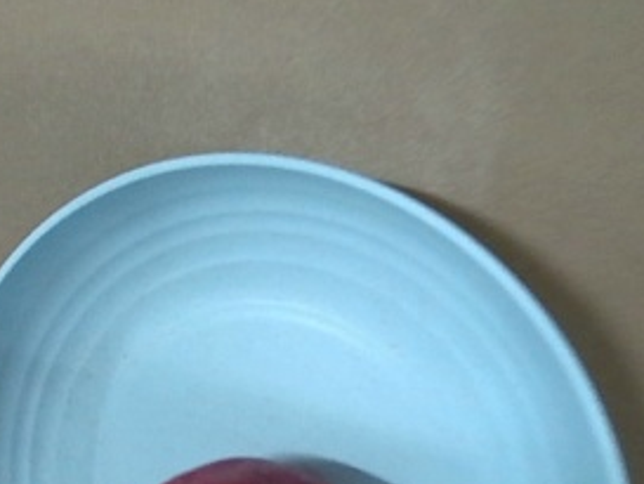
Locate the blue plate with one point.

x=185, y=345

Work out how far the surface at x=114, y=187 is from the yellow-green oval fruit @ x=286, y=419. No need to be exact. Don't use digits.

not visible

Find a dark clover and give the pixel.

no dark clover visible

